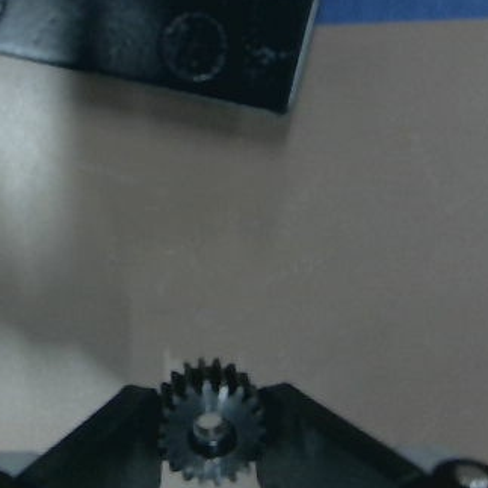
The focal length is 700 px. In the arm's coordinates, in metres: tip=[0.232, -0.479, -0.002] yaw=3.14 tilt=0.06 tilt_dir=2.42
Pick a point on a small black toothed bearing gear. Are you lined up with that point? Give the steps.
Small black toothed bearing gear: at (210, 438)
Spot straight below the gripper: (200, 392)
Offset right in the picture ≈ -0.002 m
Offset up in the picture ≈ 0.010 m (as if seen from straight overhead; perspective puts the point's pixel below the landing spot)
Picture right, in the arm's axes = (cos(yaw), sin(yaw)) = (cos(3.14), sin(3.14)) = (-1.000, 0.002)
Picture up, in the arm's axes = (-sin(yaw), cos(yaw)) = (-0.002, -1.000)
Move = offset right · picture right + offset up · picture up = -0.002 · (-1.000, 0.002) + 0.010 · (-0.002, -1.000) = (0.002, -0.010) m
New position = tip + move = (0.232, -0.479) + (0.002, -0.010) = (0.234, -0.489) m
Length of the move = √(0.002² + (-0.010)²) = 0.010 m
Lined up (within 0.02 m)? 0.010 < 0.02, so yes
